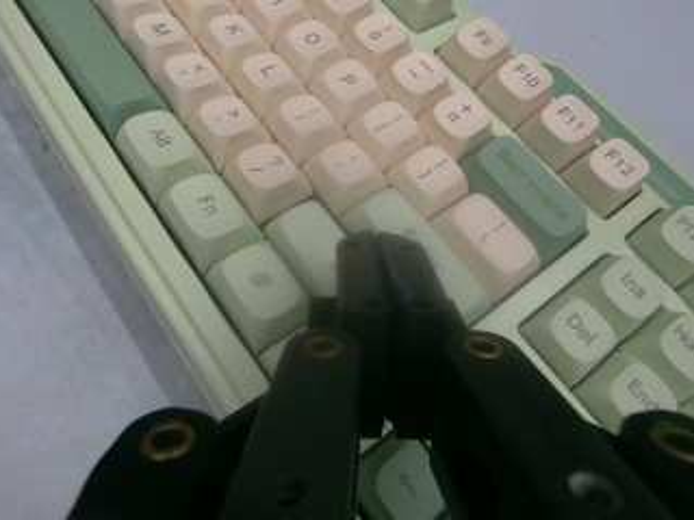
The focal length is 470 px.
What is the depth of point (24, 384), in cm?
11.4
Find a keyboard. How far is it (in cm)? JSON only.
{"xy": [265, 126], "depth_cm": 13.3}
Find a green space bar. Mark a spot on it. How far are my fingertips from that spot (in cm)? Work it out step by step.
Where the fingertips would meet: at (374, 287), depth ≈ 11.2 cm
Green space bar: at (116, 92), depth ≈ 12.5 cm
Ahead = object depth - fingertip depth = 12.5 - 11.2 = 1.3 cm
Right of the fingertips ≈ -6.8 cm
Down from the fingertips ≈ -5.1 cm
Straight-line distance = √(ahead² + right² + down²) = √(1.3² + (-6.8)² + (-5.1)²) = 8.6 cm
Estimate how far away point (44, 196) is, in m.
0.14
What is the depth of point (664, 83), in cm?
22.4
